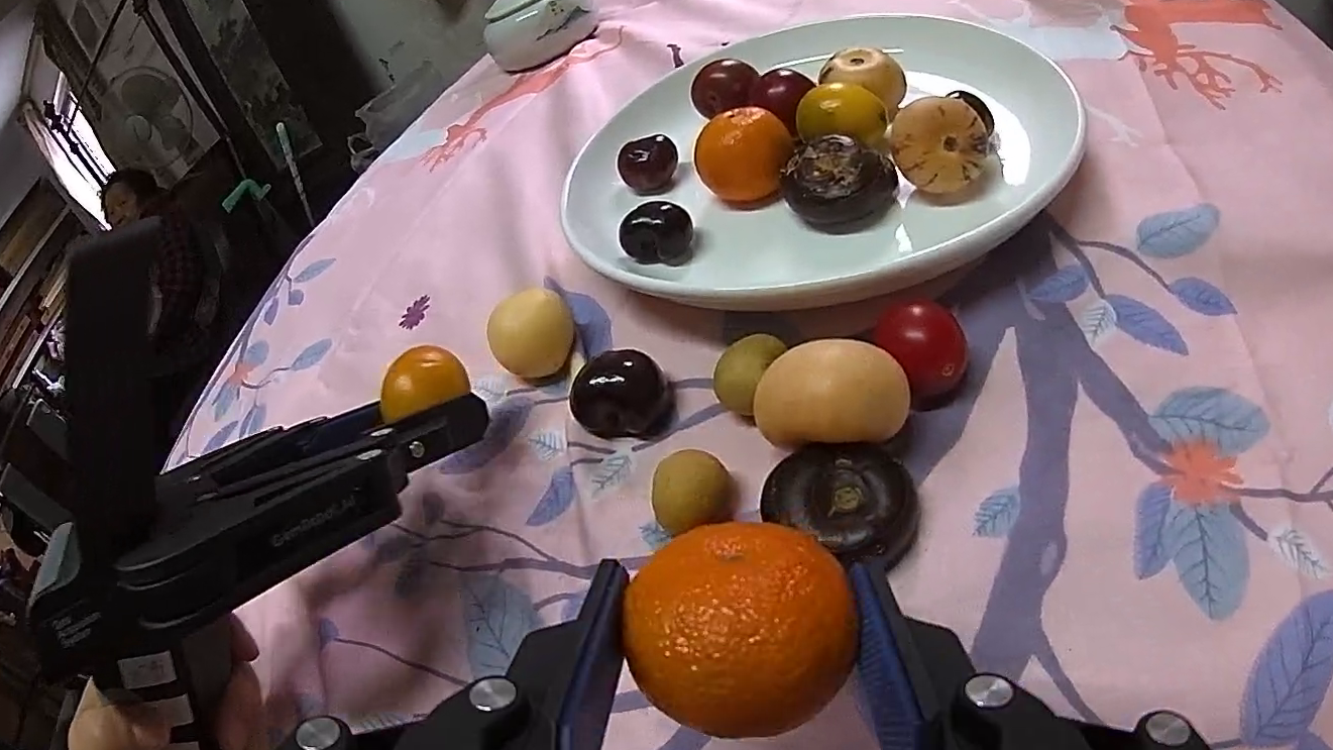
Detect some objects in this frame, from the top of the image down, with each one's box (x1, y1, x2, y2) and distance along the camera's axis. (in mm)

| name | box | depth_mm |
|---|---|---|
| white oval plate | [561, 15, 1086, 311] | 253 |
| beige oval fruit | [817, 47, 908, 120] | 272 |
| yellow cherry tomato | [796, 83, 889, 148] | 250 |
| beige oval fruit | [891, 97, 989, 195] | 221 |
| dark brown water chestnut | [781, 135, 899, 231] | 235 |
| beige oval fruit | [486, 288, 576, 381] | 244 |
| red cherry tomato | [871, 300, 968, 404] | 182 |
| green olive fruit | [712, 334, 787, 418] | 202 |
| beige oval fruit | [754, 339, 910, 447] | 168 |
| dark brown water chestnut | [760, 443, 918, 565] | 164 |
| beige oval fruit | [651, 449, 734, 537] | 181 |

